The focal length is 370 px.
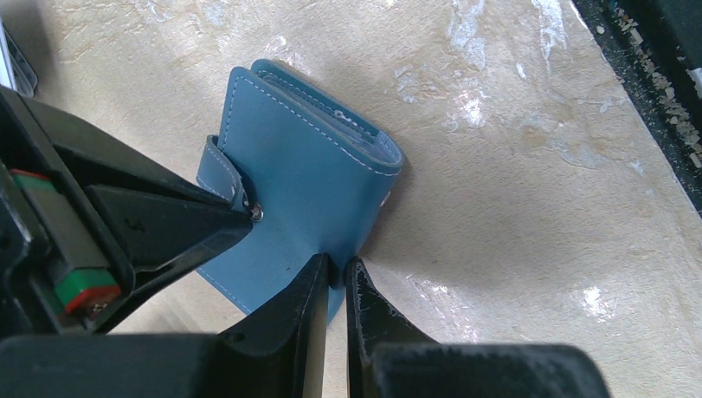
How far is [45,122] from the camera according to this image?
0.281 ft

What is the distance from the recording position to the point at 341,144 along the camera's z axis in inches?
5.10

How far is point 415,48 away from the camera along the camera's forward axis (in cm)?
12.7

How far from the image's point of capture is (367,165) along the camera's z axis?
0.419 ft

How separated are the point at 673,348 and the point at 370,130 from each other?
125mm

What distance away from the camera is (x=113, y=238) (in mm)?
73

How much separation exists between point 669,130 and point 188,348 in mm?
149

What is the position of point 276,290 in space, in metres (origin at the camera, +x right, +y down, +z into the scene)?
(-0.033, 0.041, 0.165)

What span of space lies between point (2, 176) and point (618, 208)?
0.151 metres

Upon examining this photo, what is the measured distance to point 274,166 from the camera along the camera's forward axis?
0.145 metres

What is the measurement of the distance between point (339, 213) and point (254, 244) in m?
0.047

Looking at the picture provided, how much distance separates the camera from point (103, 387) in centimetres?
3.1

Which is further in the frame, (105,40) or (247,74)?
(105,40)

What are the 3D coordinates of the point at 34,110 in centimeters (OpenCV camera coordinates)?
(-7.2, -2.0, 8.5)

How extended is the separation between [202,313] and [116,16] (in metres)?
0.157

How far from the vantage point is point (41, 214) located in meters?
0.065

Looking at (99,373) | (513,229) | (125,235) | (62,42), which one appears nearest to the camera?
(99,373)

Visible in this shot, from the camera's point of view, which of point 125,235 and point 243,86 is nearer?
point 125,235

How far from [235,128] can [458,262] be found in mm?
102

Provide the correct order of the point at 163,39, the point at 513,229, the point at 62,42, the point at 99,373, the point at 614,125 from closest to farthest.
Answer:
the point at 99,373 → the point at 614,125 → the point at 513,229 → the point at 163,39 → the point at 62,42

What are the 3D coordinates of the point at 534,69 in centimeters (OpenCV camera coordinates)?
(5.7, -4.0, 11.4)

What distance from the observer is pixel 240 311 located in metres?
0.199

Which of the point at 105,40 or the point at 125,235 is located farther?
the point at 105,40
